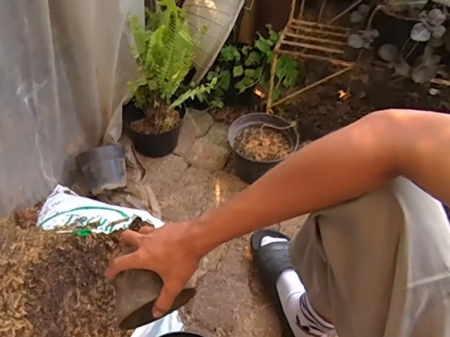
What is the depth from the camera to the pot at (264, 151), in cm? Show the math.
Edge pixels: (227, 141), (299, 141)
Actual size parallel to the image plane ≈ 19.2 cm
Size in pixels = 299 − 227 = 72 px
Focal length ≈ 380 px
Distance from the camera = focal length × actual size ÷ size in pixels = 380 × 19.2 ÷ 72 = 101.3 cm
